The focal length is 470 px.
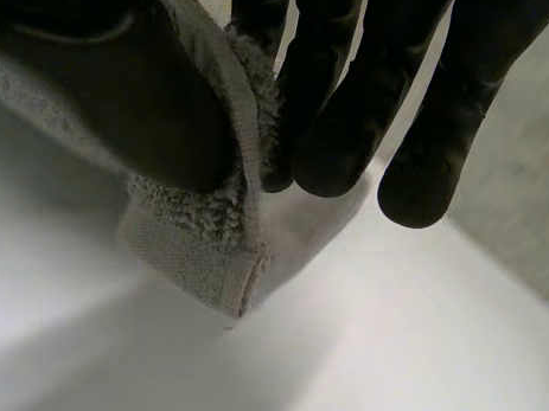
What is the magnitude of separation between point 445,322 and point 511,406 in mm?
72

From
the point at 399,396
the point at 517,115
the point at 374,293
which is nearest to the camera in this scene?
the point at 399,396

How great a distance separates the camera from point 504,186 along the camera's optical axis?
0.592 metres

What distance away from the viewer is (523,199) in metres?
0.586

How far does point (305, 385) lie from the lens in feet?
0.734

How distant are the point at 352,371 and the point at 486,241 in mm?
433

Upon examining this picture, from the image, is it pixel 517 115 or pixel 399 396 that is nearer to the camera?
pixel 399 396

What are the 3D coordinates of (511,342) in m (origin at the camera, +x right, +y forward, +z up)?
(0.212, 0.413, -0.123)

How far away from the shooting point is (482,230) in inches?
24.15

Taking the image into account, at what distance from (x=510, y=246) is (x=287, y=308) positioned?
0.452 metres

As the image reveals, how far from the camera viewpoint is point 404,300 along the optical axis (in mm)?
353

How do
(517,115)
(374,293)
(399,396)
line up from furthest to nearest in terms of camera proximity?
(517,115)
(374,293)
(399,396)

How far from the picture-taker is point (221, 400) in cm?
19.0

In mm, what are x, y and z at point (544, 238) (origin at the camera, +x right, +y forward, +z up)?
(336, 583, -42)

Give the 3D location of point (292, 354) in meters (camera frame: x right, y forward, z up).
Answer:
(0.009, 0.235, -0.076)

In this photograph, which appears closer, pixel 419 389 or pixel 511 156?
pixel 419 389

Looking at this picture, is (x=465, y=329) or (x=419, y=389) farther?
(x=465, y=329)

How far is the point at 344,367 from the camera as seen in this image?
0.820 ft

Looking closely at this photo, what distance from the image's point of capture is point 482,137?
594mm

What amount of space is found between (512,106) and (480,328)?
12.08 inches

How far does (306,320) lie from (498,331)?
246 mm

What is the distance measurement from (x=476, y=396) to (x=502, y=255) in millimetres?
350

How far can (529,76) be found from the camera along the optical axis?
559 millimetres
